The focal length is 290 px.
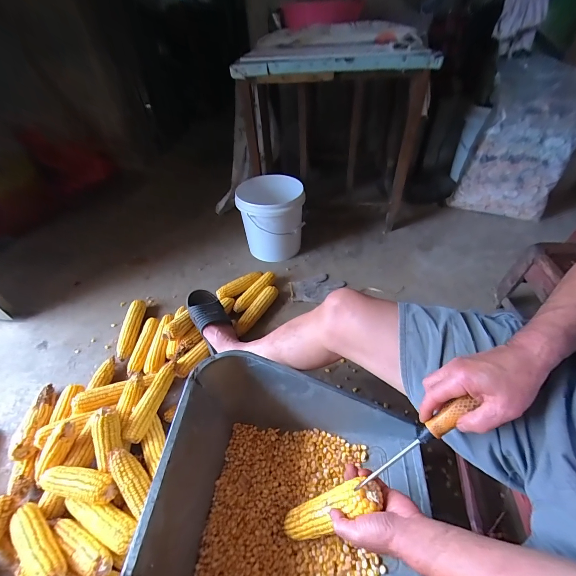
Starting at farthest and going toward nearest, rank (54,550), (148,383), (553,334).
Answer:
(148,383)
(54,550)
(553,334)

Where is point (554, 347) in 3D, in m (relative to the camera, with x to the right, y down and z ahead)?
(0.290, 0.064, 0.314)

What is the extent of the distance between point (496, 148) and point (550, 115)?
18.2 centimetres

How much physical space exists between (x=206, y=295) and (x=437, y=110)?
4.057 ft

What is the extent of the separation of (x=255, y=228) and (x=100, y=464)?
856mm

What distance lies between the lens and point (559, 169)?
119.0 cm

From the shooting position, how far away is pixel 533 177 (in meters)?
1.235

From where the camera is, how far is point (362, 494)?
0.427 m

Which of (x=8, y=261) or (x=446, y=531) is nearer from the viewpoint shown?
(x=446, y=531)

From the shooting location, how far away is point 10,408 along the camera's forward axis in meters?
0.864

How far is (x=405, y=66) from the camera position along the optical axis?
2.916ft

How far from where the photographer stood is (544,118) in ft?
3.673

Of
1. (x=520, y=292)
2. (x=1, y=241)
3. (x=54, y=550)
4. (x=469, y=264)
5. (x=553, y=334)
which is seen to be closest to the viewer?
(x=553, y=334)

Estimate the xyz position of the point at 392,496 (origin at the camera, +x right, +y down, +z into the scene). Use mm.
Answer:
(154, 308, 426)

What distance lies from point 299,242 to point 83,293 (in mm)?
981

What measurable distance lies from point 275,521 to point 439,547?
1.190ft

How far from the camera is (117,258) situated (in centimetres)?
220.3

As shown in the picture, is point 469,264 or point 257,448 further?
point 469,264

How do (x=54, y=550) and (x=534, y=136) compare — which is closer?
(x=54, y=550)

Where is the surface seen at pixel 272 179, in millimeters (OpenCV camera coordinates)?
(-70, -488, 1292)

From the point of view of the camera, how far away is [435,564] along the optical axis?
0.319m

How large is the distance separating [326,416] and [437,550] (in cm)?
33.6

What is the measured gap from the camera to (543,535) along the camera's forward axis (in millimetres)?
320
